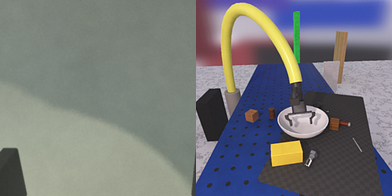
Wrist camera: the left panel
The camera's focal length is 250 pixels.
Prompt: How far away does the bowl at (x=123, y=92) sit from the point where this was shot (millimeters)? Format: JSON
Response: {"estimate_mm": 132}

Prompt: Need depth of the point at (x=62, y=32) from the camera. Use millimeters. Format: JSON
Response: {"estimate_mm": 121}

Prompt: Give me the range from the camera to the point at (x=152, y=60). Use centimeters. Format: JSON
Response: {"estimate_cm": 11.9}

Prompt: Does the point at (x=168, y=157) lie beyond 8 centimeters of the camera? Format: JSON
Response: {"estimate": true}

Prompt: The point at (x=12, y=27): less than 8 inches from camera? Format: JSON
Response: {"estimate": true}

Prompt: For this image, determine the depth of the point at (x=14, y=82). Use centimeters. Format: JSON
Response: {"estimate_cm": 13.4}

